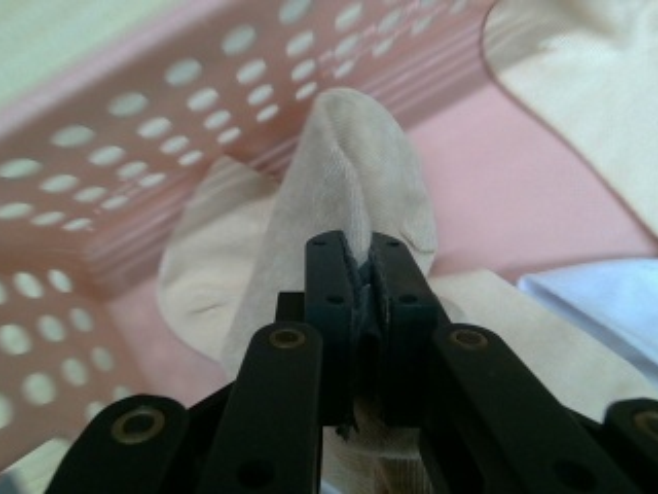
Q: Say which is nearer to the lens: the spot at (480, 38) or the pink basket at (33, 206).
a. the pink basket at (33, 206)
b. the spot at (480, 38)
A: a.
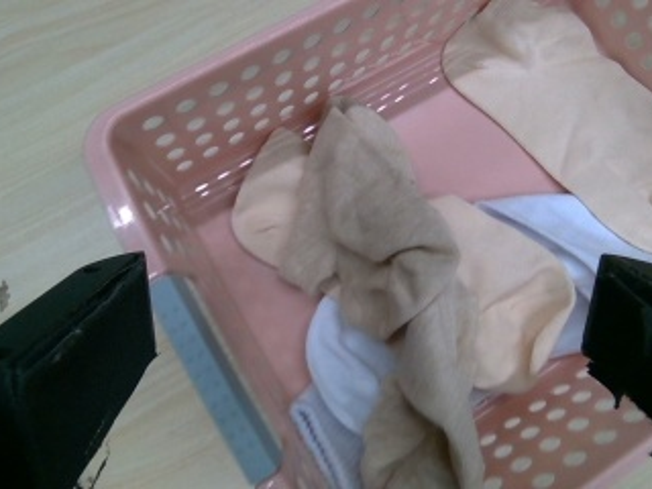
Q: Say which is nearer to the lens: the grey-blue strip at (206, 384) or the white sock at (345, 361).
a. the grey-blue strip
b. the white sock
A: a.
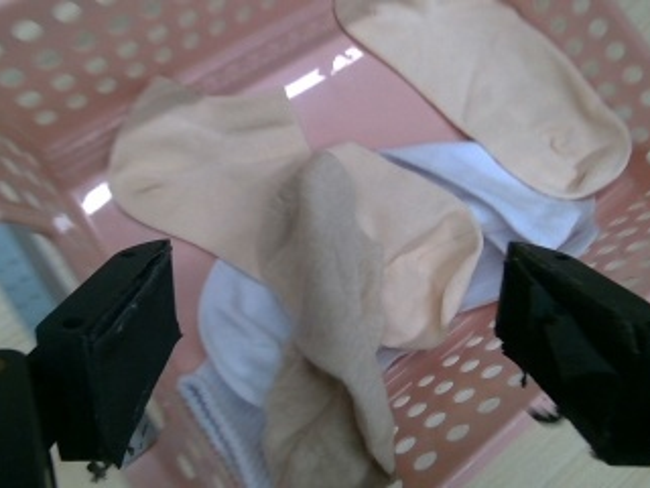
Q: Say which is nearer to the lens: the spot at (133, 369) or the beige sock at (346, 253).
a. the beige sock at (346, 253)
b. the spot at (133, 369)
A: b.
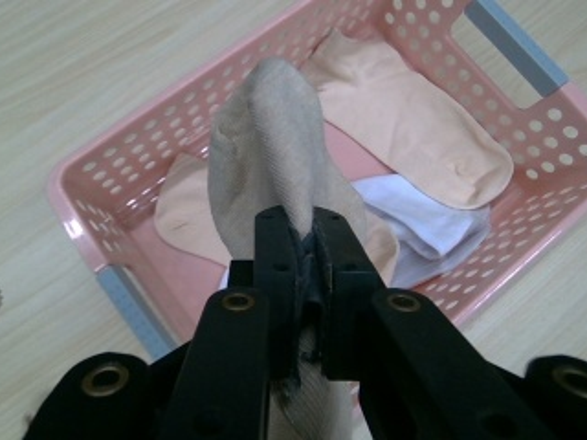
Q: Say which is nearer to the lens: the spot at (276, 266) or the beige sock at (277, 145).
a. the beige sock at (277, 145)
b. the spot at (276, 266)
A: b.
